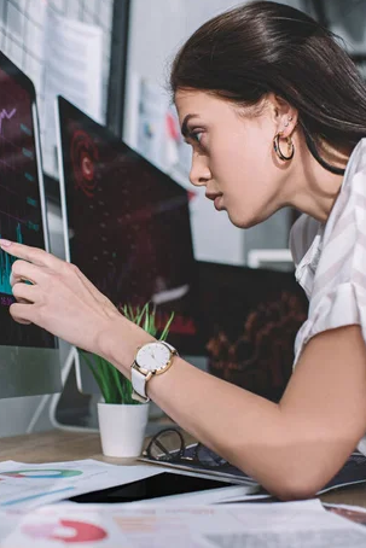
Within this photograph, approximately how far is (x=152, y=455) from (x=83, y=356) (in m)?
0.20

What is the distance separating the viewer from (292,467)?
62 cm

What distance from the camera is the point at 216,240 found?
249 cm

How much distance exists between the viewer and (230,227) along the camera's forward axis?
2.66 meters

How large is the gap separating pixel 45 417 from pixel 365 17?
4557 millimetres

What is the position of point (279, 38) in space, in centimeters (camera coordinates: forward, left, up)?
(92, -13, 31)

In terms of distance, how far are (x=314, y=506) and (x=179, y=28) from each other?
190cm

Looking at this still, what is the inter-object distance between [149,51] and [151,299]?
3.38ft

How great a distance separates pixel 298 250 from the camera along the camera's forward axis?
1.22 m

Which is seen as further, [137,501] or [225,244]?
[225,244]

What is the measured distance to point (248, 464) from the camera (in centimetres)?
64

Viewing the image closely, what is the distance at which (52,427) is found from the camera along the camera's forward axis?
1238 mm

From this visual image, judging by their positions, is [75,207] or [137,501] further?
[75,207]

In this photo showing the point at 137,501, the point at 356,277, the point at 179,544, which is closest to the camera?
the point at 179,544

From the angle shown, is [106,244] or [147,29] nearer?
[106,244]

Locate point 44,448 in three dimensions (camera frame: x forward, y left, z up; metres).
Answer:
(0.93, 0.19, -0.24)

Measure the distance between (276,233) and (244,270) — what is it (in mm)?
2071

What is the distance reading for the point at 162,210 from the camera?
136cm

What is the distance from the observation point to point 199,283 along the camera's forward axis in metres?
1.50

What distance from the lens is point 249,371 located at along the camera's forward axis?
4.93 feet

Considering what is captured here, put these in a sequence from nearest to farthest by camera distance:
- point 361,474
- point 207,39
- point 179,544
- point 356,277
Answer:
1. point 179,544
2. point 356,277
3. point 361,474
4. point 207,39

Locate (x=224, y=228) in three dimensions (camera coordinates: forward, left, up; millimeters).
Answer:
(2589, -153, 169)

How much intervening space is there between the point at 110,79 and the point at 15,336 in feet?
3.35
